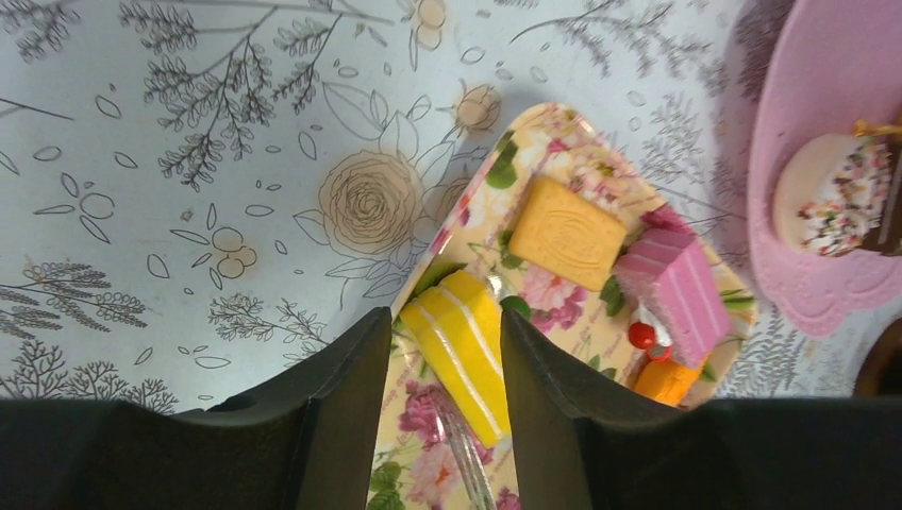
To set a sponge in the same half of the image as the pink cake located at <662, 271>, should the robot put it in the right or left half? Right
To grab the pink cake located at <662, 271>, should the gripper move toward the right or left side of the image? Right
